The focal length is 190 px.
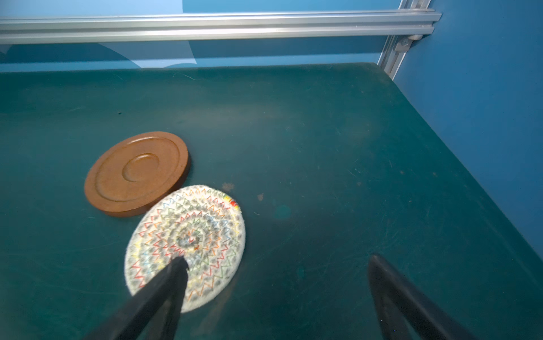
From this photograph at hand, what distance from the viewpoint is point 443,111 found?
29.8 cm

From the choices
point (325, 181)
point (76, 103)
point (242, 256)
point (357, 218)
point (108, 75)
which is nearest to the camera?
point (242, 256)

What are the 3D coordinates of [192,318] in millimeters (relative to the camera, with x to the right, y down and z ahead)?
(-63, 117, 148)

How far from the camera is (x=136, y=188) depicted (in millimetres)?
210

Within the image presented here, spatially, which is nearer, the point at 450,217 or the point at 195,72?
the point at 450,217

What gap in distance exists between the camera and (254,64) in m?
0.406

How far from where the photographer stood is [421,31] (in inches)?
12.89

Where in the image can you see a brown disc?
(136, 173)

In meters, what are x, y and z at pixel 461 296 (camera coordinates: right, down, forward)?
(0.157, 0.109, 0.158)

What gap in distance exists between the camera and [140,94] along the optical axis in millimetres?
335

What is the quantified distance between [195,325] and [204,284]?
0.025 meters

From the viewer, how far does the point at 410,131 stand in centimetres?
28.4

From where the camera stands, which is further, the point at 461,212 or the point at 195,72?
the point at 195,72

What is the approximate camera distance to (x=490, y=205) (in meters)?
0.211

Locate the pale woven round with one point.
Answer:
(187, 238)

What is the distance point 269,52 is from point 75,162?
354 millimetres

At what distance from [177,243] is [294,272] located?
10.9cm

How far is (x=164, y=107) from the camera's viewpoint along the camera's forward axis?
1.026 feet

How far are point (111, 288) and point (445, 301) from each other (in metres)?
0.277
